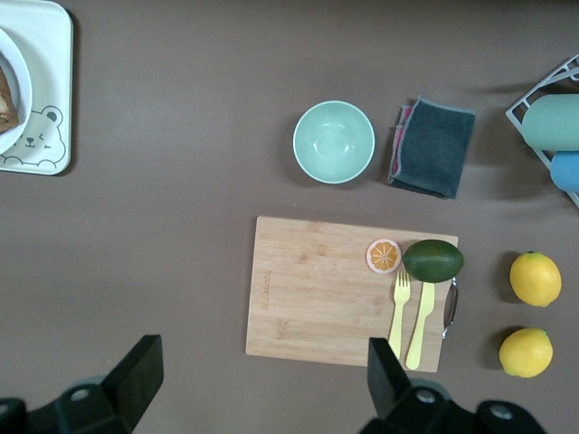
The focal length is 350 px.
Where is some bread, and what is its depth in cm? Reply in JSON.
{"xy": [9, 117], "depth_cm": 53.8}
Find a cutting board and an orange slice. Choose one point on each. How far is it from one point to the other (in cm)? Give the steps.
Cutting board: at (318, 302), depth ≈ 58.5 cm
Orange slice: at (383, 253), depth ≈ 57.0 cm
Offset across the image ≈ 13.3 cm
Depth offset = 58.5 - 57.0 = 1.5 cm
Distance = √(offset across the image² + depth offset²) = √(13.3² + 1.5²) = 13.4 cm
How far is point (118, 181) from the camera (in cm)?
58.2
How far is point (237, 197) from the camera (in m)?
0.583
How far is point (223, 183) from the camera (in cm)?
58.0
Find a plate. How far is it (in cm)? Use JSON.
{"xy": [14, 68], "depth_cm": 55.3}
